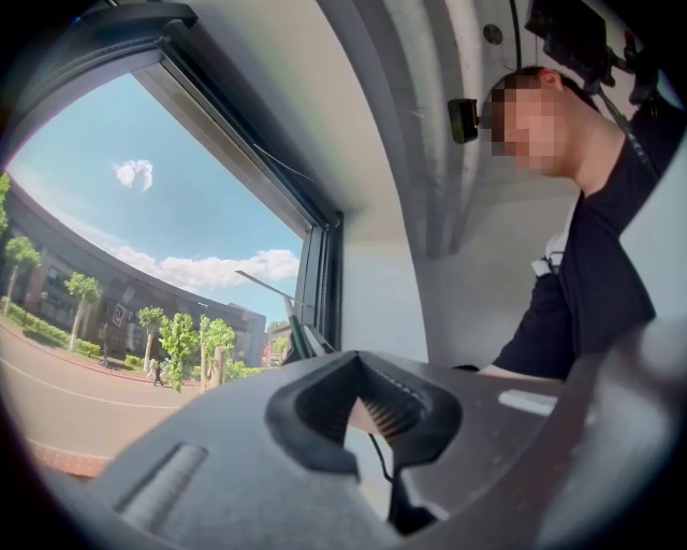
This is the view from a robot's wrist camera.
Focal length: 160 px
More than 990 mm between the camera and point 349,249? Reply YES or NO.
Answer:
NO
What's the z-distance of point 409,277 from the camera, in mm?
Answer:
474 mm
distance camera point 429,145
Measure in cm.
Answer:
58 cm
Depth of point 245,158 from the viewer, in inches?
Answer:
15 in
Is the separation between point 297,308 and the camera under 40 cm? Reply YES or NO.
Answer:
NO
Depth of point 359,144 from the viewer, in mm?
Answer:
428 mm
